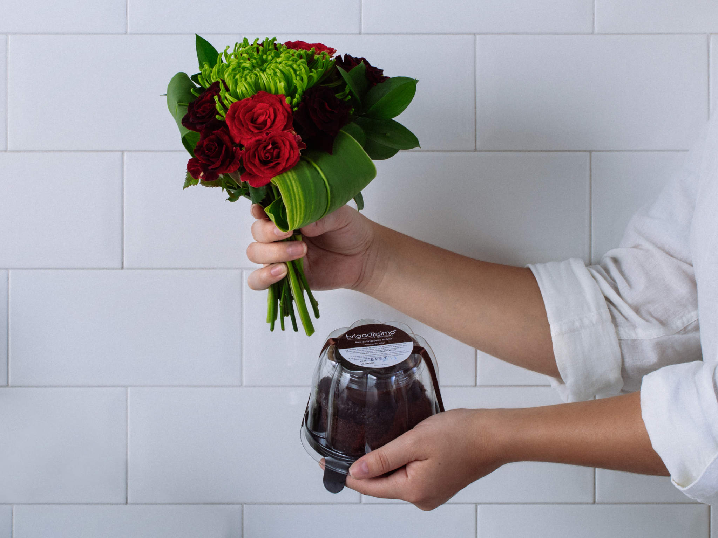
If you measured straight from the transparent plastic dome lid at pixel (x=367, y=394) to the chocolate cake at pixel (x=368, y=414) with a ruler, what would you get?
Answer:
1.5 cm.
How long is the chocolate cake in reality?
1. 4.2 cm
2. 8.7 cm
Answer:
2.
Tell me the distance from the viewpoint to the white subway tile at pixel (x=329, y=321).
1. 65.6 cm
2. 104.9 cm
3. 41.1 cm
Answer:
1.
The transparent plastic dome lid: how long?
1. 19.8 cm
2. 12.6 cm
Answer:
2.
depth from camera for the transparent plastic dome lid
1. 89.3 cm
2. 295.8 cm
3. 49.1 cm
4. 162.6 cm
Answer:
3.
